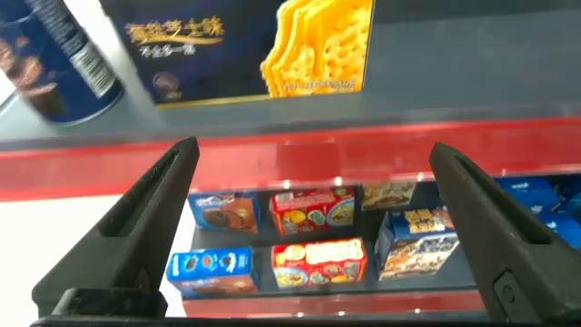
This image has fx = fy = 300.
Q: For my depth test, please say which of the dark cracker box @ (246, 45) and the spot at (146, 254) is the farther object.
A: The dark cracker box @ (246, 45)
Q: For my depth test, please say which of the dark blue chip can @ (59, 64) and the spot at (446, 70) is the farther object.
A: The spot at (446, 70)
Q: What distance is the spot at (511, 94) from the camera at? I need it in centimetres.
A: 21.5 cm
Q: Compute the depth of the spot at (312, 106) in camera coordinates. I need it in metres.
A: 0.218 m
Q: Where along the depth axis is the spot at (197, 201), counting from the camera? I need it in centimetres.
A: 53.6 cm
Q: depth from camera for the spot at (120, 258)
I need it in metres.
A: 0.072 m
